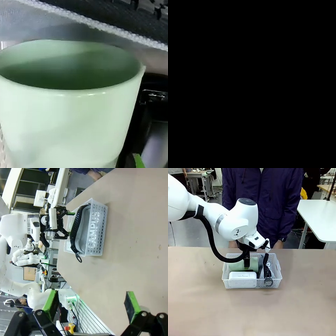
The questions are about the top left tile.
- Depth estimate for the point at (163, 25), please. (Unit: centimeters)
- Approximately 7.3 centimeters
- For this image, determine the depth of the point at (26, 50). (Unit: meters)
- Approximately 0.134 meters
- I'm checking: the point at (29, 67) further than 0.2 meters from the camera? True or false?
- False
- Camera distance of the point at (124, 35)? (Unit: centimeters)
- Approximately 7.8 centimeters
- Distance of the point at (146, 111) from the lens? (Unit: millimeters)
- Approximately 148 millimeters
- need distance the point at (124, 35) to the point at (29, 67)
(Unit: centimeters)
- Approximately 7.4 centimeters
